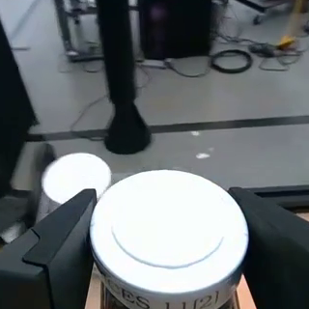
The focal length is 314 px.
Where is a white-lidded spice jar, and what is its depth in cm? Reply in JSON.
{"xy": [167, 233], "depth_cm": 8.5}
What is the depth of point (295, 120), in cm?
167.5
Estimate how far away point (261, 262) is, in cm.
7.8
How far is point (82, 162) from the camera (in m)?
0.216
